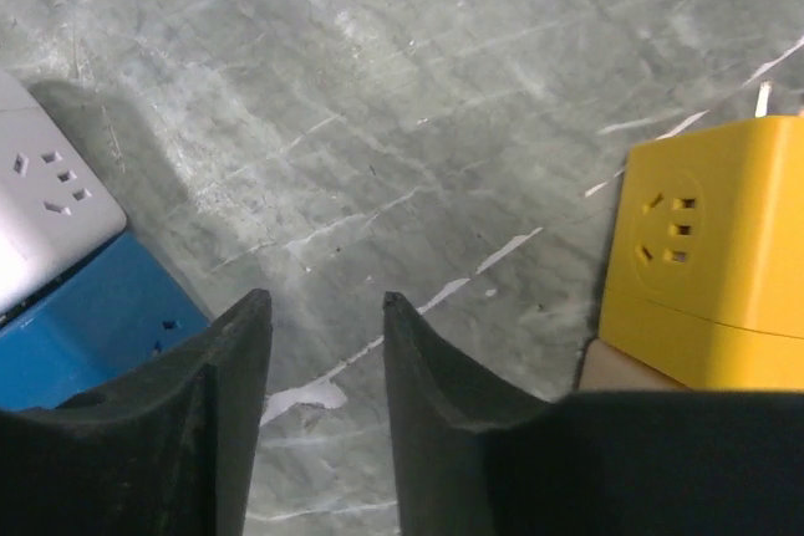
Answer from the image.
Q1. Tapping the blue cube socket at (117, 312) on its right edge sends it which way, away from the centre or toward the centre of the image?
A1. away from the centre

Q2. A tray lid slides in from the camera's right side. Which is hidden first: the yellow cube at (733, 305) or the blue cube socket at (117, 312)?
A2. the yellow cube

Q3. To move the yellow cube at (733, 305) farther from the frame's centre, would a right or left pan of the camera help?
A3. left

